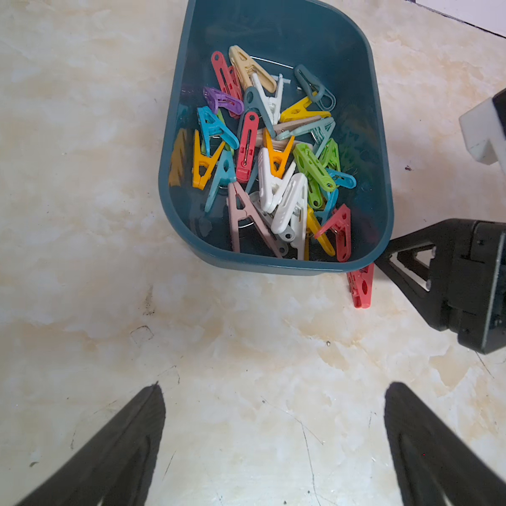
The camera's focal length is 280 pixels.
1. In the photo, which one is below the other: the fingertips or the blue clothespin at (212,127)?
The fingertips.
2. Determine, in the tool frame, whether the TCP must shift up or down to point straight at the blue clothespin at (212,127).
Up.
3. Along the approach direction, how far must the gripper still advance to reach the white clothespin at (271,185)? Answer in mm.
154 mm.
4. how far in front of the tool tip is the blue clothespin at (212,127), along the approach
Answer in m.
0.189 m.
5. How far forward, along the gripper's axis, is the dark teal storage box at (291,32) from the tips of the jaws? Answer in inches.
11.1 in.
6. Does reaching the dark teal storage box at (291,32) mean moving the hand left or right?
Right.
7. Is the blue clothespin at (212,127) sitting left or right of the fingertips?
Left.
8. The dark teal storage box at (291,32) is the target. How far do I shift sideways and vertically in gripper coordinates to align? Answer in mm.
Right: 23 mm and up: 138 mm.
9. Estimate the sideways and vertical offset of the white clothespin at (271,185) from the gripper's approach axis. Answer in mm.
Right: 2 mm and up: 27 mm.
